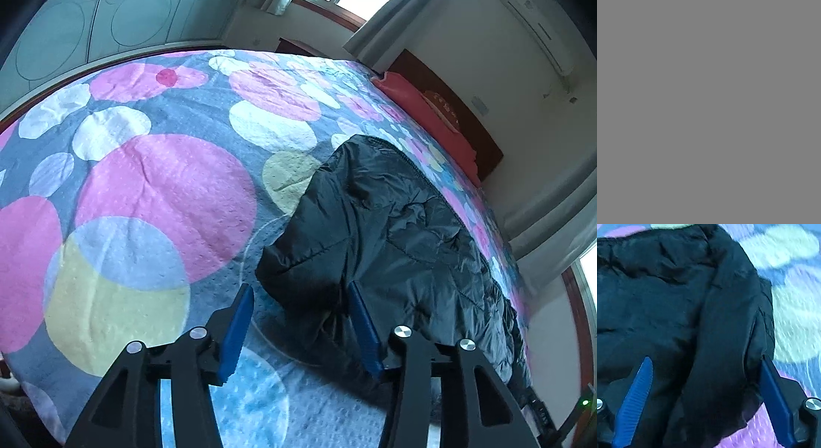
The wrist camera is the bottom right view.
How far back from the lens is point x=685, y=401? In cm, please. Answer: 13.5 centimetres
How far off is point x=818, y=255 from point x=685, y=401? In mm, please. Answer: 322 millimetres
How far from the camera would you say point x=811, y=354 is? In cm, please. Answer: 22.6 centimetres
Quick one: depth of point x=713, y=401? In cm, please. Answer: 12.5 centimetres
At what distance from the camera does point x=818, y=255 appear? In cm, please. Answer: 32.8 centimetres
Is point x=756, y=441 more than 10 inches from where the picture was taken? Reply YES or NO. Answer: NO
